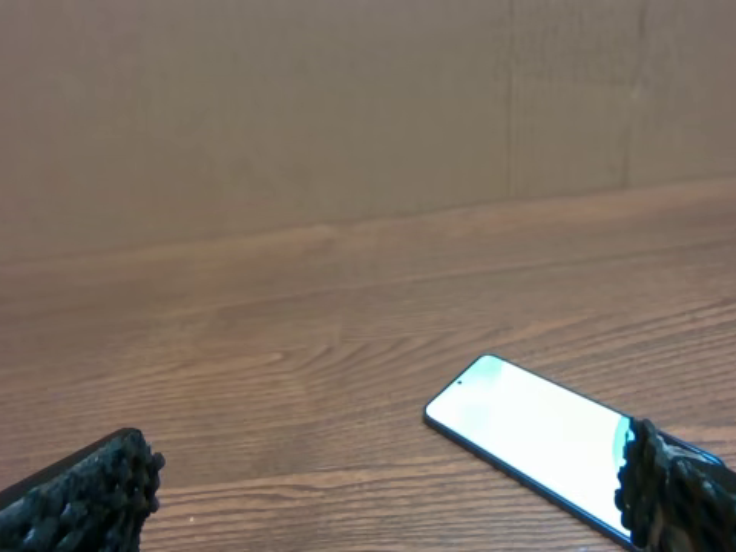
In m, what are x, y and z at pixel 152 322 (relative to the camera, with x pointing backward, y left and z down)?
(-0.480, 0.203, 0.044)

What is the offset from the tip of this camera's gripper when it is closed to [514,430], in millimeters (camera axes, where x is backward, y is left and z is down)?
(-201, -85, 59)

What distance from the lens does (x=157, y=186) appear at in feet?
2.001

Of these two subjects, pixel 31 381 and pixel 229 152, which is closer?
pixel 31 381

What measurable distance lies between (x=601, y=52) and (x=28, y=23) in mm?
610

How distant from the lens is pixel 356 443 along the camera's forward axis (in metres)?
0.316

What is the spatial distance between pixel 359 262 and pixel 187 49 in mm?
293

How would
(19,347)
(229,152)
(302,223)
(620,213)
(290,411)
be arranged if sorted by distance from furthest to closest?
(302,223) → (229,152) → (620,213) → (19,347) → (290,411)

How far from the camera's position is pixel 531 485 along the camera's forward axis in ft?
0.874

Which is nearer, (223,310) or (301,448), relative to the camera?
(301,448)

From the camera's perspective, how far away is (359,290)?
479mm

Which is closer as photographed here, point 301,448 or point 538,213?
point 301,448

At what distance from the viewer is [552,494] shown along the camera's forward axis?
257mm

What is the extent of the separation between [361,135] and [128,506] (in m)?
0.533

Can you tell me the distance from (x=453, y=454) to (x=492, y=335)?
121 millimetres

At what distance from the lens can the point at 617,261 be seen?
0.459 meters

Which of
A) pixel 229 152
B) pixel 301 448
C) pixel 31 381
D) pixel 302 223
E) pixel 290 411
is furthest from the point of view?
pixel 302 223

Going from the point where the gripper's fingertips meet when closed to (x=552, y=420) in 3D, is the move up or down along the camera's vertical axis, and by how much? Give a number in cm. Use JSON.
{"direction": "down", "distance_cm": 5.4}

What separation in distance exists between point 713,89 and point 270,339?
56.7 centimetres

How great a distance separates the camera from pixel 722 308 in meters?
0.376

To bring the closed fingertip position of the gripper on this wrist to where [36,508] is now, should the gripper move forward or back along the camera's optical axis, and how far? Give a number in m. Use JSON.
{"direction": "back", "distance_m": 0.026}

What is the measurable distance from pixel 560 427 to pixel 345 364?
0.164 metres

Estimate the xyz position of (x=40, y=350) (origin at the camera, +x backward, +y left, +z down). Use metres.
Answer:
(-0.465, 0.298, 0.068)

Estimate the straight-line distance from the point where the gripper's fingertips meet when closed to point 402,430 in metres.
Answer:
0.234

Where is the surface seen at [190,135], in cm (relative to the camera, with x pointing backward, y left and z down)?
(-58.2, 20.3, -16.1)

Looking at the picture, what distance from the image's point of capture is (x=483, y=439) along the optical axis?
294 mm

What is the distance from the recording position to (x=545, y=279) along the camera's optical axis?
450 mm
